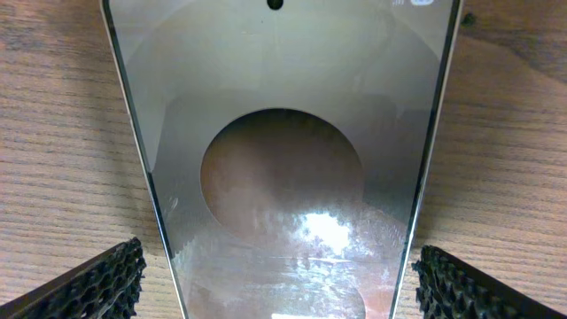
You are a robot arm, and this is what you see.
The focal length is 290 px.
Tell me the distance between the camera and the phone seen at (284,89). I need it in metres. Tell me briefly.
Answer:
Roughly 0.070 meters.
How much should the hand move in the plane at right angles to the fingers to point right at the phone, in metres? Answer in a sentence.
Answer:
That's 0.001 meters to the right and 0.057 meters up.
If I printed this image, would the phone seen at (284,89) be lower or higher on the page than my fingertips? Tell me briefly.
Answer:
The phone seen at (284,89) is higher in the image.
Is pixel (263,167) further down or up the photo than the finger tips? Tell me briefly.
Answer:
Pixel (263,167) is further up in the photo.
